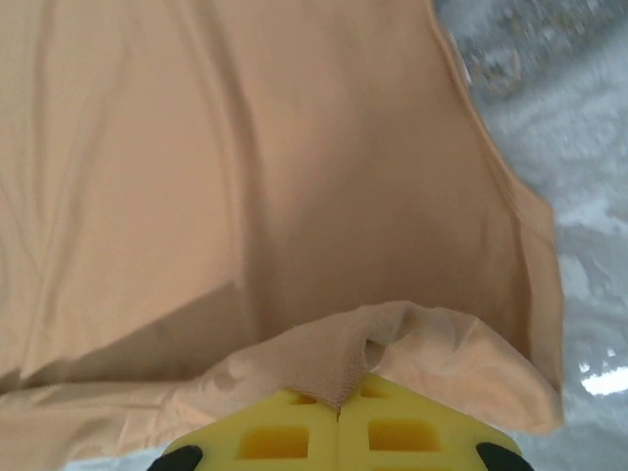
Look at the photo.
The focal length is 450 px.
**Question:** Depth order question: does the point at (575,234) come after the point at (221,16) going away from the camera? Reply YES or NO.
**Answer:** NO

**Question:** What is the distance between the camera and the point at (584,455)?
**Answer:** About 209 mm.

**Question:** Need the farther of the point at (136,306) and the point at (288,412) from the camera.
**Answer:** The point at (136,306), it's more distant.

